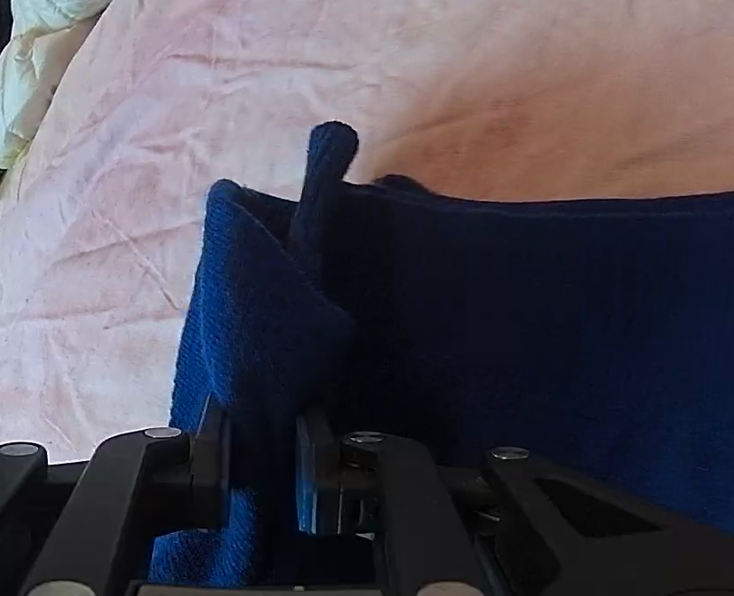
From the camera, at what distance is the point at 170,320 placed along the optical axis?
324 millimetres

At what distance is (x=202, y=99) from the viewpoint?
1.219ft

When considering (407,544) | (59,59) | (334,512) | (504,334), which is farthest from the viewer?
(59,59)

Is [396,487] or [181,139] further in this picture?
[181,139]

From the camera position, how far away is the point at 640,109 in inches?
7.97

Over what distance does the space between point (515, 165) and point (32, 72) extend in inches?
22.60

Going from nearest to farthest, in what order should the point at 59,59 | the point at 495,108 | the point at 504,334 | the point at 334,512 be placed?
the point at 334,512 → the point at 504,334 → the point at 495,108 → the point at 59,59

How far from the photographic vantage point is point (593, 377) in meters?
0.152

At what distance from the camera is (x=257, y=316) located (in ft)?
0.423

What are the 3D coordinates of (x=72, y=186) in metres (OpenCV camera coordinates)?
(-0.216, -0.082, 0.449)

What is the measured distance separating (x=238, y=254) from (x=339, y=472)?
2.22 inches

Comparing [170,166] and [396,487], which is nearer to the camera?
[396,487]

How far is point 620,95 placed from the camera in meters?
0.208

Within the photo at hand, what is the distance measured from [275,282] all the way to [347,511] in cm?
5.4

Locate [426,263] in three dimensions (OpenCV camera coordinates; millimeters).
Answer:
(16, -9, 173)

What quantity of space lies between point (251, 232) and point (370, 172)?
13.7 cm

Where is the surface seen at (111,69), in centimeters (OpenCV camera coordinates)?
(-20.7, -18.9, 49.3)

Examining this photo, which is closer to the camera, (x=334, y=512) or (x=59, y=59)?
(x=334, y=512)

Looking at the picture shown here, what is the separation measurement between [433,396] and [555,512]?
0.281 ft

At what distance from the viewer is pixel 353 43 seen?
30.3 centimetres

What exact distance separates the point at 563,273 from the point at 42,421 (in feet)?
1.064

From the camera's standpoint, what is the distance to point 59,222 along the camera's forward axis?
45.0 cm

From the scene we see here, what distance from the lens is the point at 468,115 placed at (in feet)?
0.810
